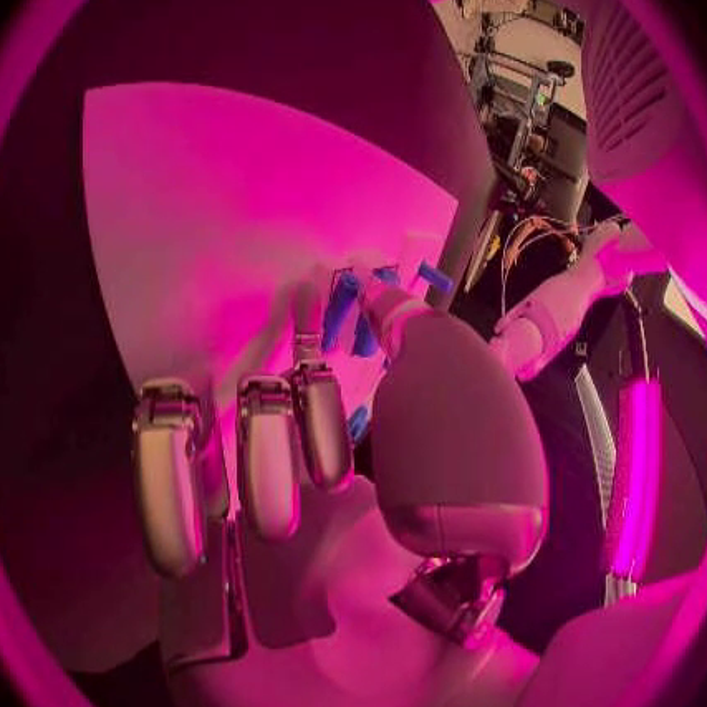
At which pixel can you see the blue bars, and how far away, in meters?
[341,308], 0.146 meters

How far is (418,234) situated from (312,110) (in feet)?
0.567

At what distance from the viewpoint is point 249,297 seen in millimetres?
103

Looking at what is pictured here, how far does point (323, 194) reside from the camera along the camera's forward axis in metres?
0.109

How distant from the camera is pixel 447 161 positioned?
8.11 inches

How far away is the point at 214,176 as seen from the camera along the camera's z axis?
0.063 metres

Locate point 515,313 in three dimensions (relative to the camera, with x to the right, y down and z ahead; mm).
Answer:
(318, -61, 365)

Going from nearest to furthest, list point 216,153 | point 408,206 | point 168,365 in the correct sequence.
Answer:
1. point 216,153
2. point 168,365
3. point 408,206

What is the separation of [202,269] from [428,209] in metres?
0.228

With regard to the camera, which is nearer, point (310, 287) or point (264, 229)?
point (264, 229)

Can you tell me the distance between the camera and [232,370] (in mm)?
115

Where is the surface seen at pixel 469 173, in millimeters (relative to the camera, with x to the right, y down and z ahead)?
(186, -229, 281)

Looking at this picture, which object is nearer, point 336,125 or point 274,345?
point 336,125

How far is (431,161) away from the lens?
179 millimetres

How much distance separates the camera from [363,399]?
1.136 ft

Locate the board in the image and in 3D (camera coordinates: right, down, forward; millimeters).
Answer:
(207, 221), at (-57, -42, 70)

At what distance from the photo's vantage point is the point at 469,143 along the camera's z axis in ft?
0.753

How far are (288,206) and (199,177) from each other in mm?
45

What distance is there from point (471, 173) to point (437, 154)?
6.49 inches
